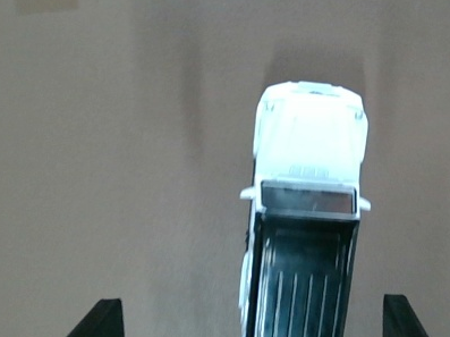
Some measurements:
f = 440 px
The white jeep toy at (x=302, y=237): left or right of the hand?

right

To point my fingers straight at the white jeep toy at (x=302, y=237), up or down in my image?

up

